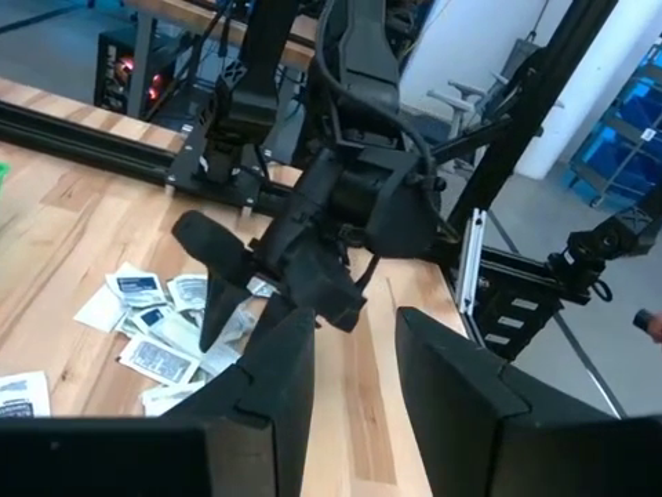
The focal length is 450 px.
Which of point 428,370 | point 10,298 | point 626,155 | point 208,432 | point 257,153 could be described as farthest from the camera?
point 626,155

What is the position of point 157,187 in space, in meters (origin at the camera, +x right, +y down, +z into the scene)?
(-0.235, -0.083, 0.598)

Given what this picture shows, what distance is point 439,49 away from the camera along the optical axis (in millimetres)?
3933

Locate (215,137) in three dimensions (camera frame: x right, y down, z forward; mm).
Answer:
(-150, -145, 579)

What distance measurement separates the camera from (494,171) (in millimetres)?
614

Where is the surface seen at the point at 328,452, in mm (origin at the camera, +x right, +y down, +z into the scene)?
(-2, 170, 370)

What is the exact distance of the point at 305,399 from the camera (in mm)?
84

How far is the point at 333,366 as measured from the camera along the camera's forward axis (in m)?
0.45

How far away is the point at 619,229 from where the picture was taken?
2.209 ft

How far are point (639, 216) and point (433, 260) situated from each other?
0.988 ft

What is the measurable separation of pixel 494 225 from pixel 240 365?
3.32m

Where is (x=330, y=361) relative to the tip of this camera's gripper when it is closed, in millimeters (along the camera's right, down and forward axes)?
(-8, 94, 345)

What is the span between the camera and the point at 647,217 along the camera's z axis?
0.65m

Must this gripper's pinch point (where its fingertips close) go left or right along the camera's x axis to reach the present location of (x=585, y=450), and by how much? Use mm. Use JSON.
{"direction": "right", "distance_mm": 18}

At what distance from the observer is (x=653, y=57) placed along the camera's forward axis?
3911 millimetres

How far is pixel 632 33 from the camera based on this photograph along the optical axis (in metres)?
3.60

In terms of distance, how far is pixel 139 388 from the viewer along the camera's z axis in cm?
35.3

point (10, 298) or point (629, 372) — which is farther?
point (629, 372)

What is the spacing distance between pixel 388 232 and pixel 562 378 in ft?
6.92

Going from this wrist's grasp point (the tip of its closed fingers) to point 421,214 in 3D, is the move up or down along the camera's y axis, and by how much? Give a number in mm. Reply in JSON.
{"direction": "up", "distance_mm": 44}

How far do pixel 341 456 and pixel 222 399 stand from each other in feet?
1.13

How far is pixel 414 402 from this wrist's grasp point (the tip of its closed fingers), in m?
0.02

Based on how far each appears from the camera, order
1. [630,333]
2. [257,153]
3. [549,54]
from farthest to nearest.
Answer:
[630,333] > [257,153] > [549,54]

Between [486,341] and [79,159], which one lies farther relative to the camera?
[486,341]

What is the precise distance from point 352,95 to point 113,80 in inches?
89.98

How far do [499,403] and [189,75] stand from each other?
114.32 inches

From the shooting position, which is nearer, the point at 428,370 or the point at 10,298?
the point at 428,370
